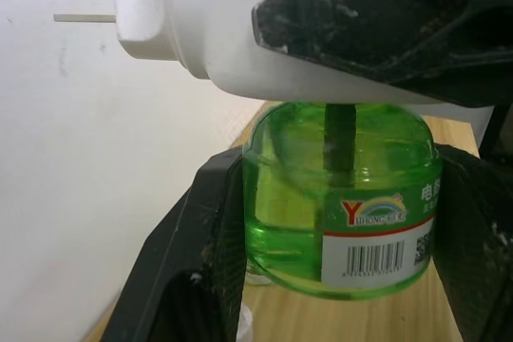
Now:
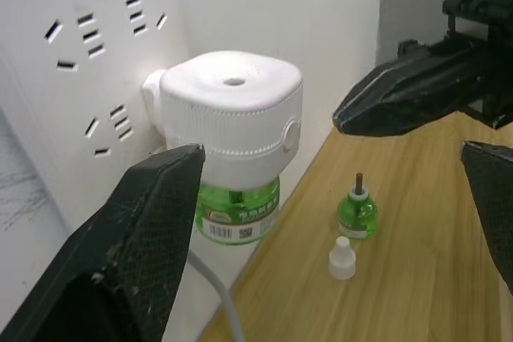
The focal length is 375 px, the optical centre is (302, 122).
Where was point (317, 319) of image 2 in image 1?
out of view
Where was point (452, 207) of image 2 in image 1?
hidden
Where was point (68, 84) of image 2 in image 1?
out of view
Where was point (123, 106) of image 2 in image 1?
out of view
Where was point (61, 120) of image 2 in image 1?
out of view
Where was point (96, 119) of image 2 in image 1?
out of view
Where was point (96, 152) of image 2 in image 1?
out of view
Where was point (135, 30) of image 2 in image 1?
out of view
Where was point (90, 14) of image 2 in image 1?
out of view
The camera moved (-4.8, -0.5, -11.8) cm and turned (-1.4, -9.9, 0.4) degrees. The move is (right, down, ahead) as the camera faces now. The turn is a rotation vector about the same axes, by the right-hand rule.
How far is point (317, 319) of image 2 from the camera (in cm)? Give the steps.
Same point in image 1: out of view, so can't triangulate
Depth by eye ≈ 30.9 cm
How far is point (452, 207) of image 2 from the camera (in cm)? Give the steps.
Same point in image 1: hidden, so can't triangulate
Depth by eye ≈ 41.2 cm
